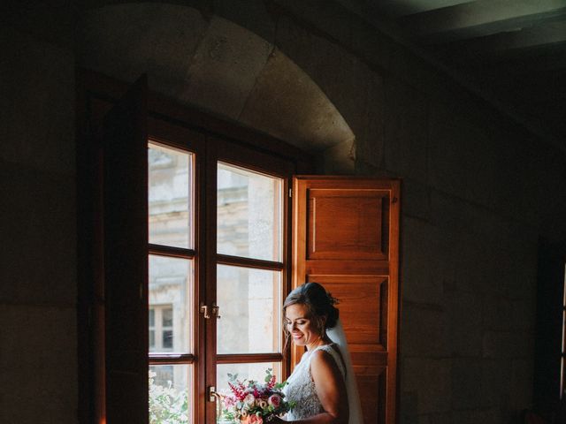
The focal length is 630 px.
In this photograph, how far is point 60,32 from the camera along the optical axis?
7.23 feet

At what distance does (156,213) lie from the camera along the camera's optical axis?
486 inches

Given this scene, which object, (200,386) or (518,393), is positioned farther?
(518,393)

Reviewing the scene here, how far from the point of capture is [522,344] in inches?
225

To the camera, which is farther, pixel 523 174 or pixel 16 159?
pixel 523 174

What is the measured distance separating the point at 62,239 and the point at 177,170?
10667mm

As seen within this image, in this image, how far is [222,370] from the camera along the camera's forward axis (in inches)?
345

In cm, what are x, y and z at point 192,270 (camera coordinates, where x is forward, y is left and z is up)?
(309, 44, -29)

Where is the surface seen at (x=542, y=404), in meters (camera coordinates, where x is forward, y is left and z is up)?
(5.86, -2.39, -1.77)

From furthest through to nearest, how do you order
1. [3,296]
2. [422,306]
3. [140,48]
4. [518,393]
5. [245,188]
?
[245,188], [518,393], [422,306], [140,48], [3,296]

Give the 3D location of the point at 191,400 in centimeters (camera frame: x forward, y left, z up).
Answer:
(297, 43, -88)

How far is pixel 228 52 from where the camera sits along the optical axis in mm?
3002

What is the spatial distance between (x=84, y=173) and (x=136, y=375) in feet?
2.69

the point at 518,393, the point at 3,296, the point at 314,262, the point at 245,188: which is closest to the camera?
the point at 3,296

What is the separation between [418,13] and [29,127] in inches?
99.5

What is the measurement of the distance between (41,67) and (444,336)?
10.9 ft

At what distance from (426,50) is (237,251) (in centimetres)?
740

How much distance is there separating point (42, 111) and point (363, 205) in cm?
183

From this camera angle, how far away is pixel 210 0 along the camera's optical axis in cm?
273

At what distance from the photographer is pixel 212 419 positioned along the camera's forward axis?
303cm

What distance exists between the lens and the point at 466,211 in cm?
484

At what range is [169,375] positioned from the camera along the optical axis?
11.2 meters

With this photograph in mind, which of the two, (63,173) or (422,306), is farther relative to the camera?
(422,306)
